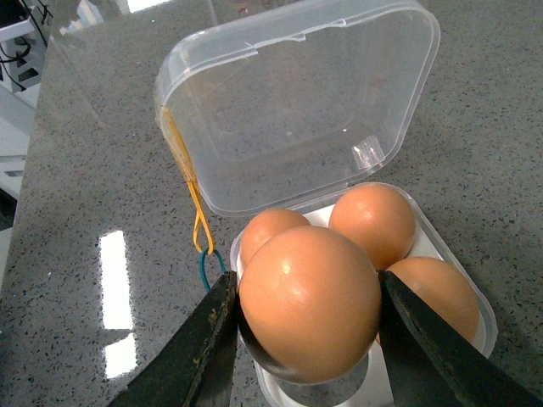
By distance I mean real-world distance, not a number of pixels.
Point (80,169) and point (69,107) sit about 11.6 cm from each other.
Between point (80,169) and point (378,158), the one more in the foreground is point (378,158).
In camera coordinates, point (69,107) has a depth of 36.9 cm.
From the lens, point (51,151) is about 32.4 cm away.
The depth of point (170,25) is 45.6 cm.
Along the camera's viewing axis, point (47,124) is 35.6 cm out.
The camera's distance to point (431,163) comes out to 23.6 cm.
